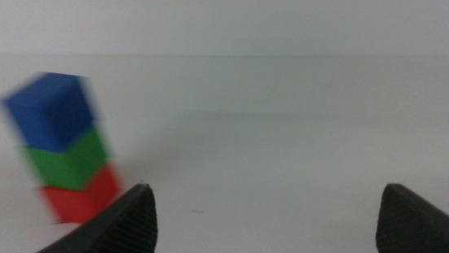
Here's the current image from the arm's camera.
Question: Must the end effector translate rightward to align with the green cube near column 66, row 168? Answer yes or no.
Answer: no

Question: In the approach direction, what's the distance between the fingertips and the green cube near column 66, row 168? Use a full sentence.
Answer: Ignoring sideways offset, the green cube near column 66, row 168 is ahead of the fingertips along the tool axis by 19.6 centimeters.

